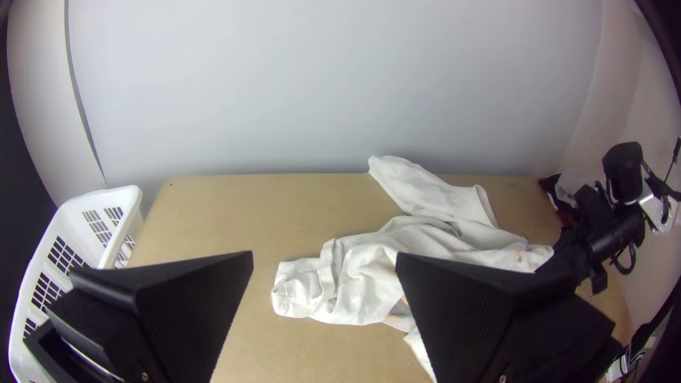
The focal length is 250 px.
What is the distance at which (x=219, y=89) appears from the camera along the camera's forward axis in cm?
49.1

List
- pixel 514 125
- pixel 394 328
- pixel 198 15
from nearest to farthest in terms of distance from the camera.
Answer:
pixel 394 328 → pixel 198 15 → pixel 514 125

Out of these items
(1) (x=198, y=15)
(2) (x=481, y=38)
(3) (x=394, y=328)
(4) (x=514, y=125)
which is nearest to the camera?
(3) (x=394, y=328)

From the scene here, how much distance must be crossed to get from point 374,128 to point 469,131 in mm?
305

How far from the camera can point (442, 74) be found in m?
0.50

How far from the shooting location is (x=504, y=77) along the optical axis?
19.56 inches

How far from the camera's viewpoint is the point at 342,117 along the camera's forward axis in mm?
569

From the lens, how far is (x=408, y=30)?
432mm

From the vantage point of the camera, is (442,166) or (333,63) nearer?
(333,63)

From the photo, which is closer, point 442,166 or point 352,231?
point 352,231

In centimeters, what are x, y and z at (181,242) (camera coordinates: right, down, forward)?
(-24.1, 7.8, 36.3)

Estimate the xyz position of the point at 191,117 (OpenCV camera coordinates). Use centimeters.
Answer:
(-32.7, -19.6, 52.2)

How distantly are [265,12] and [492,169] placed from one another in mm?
840

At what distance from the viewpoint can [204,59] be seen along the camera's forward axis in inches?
17.26

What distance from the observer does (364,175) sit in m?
0.54

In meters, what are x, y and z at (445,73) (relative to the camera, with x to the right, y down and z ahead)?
(0.304, -0.306, 0.501)

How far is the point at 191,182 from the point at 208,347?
493 millimetres

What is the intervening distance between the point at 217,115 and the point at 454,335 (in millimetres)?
606

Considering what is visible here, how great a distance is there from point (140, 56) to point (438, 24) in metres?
0.71

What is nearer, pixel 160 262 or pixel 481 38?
pixel 160 262

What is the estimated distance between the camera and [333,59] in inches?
18.67

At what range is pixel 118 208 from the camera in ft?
1.38

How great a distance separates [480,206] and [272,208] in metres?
0.39
